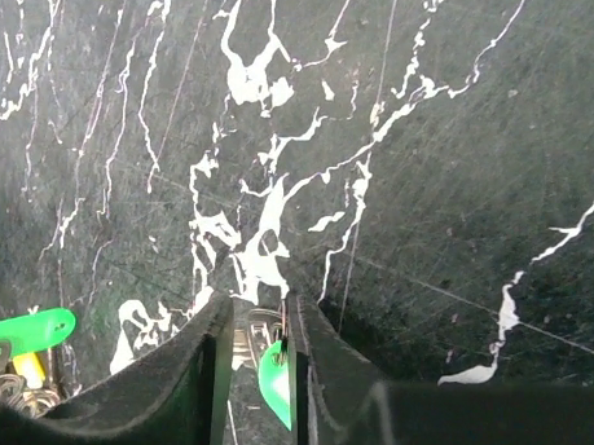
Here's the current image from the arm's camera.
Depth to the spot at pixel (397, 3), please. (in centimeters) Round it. About 12cm.
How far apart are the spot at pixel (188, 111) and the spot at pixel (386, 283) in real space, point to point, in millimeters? Roughly 83mm in a straight line.
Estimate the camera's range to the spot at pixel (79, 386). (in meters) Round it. The spot at pixel (79, 386) sits about 0.26m away.
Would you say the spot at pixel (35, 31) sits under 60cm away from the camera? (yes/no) yes
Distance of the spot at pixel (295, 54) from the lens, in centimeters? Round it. 14cm or so.
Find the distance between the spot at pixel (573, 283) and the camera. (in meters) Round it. Roughly 0.11m.
